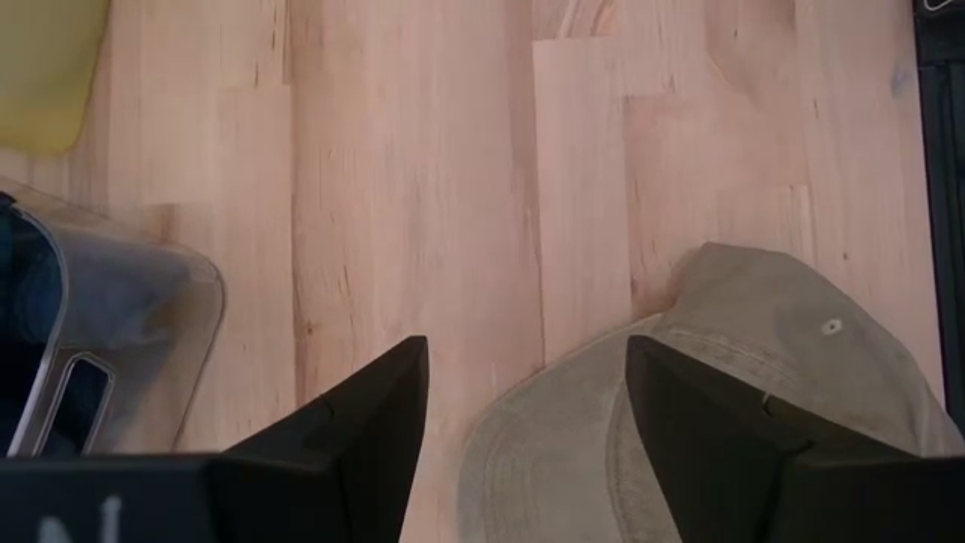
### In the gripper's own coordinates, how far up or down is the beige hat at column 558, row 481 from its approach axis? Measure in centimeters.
11 down

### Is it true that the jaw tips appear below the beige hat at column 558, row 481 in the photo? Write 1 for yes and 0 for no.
0

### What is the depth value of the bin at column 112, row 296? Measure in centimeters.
20

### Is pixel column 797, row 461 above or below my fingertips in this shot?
below

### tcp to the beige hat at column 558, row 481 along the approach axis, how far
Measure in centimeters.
8

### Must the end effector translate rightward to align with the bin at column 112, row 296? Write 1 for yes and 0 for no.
0

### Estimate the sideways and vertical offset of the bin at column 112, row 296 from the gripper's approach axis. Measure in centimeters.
17 left and 2 down

